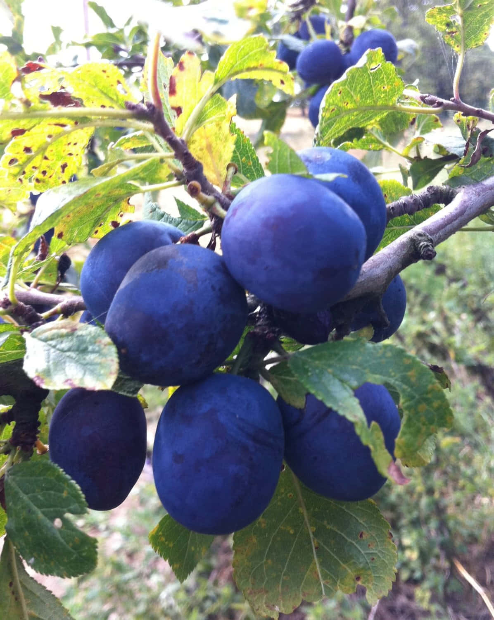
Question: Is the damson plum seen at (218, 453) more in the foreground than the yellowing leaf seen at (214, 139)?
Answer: yes

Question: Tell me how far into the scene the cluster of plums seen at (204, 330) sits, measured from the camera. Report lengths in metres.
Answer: About 0.156 m.

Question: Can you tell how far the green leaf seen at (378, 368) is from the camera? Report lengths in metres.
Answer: About 0.155 m from the camera.

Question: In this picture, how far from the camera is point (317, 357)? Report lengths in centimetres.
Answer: Looks like 16.1 cm.

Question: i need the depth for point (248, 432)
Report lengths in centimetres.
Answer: Somewhere near 16.0 cm.

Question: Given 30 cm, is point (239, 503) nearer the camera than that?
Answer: yes

